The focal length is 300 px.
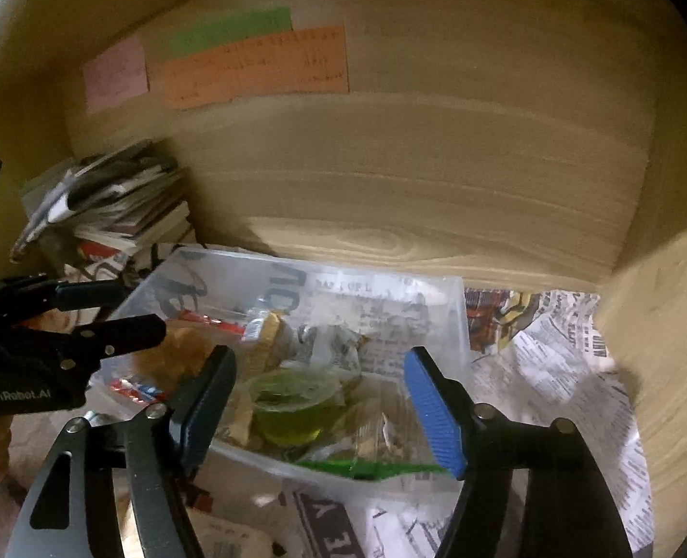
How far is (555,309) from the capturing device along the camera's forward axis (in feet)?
0.895

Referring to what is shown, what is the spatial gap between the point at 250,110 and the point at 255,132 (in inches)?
0.95

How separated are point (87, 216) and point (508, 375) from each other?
1.476 ft

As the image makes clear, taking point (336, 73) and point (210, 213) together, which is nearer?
point (336, 73)

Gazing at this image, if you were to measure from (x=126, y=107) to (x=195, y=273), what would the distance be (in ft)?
0.824

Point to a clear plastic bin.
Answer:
(460, 330)

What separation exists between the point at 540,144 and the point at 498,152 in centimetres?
4.3

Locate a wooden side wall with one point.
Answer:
[665, 345]

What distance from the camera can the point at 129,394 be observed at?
0.165m

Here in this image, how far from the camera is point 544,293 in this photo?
0.276 metres

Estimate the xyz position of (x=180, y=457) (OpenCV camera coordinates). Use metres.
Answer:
(-0.041, 0.046, 0.058)

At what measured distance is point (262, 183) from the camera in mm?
297

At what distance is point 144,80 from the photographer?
23.4 cm

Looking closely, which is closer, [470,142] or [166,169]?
[470,142]

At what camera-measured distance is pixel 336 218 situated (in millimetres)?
303

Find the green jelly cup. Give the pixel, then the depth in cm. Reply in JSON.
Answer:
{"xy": [293, 405], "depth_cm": 15.8}

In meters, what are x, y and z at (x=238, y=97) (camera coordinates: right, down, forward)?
(-0.100, -0.179, 0.241)

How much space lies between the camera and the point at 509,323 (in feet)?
0.901

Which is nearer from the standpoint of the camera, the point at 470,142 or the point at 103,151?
the point at 470,142

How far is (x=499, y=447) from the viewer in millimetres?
62
